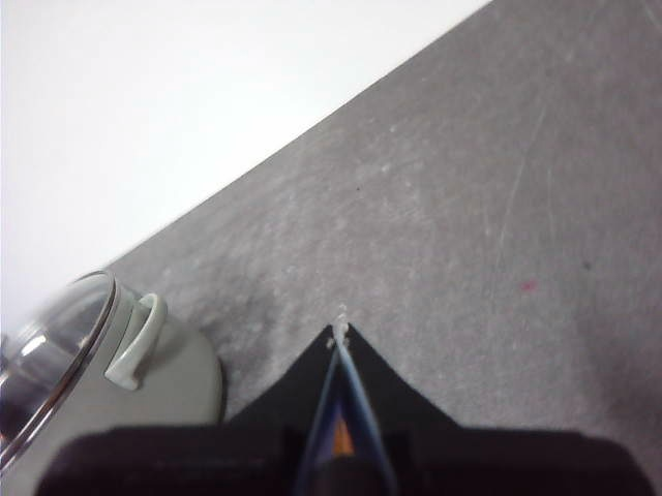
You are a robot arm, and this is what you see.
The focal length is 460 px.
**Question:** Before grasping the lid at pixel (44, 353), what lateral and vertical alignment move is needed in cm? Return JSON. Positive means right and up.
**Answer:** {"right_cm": -28.5, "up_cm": -19.0}

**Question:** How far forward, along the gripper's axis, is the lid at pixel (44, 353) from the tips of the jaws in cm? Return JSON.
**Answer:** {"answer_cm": 27.2}

